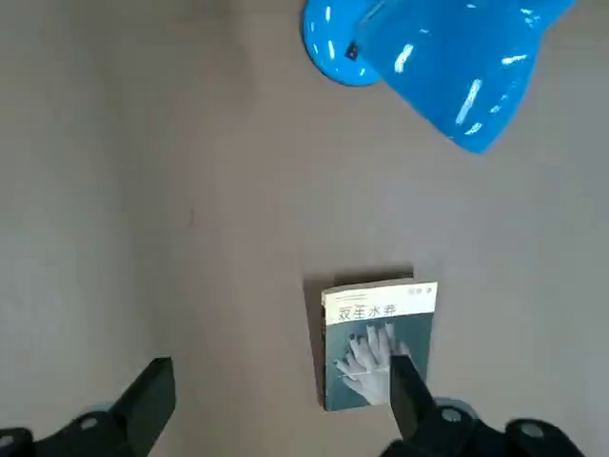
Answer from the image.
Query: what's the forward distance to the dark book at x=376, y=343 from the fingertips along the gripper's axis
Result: 0.372 m from the fingertips.
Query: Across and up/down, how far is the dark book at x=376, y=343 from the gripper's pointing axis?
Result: Go 0.111 m right and 0.156 m down.
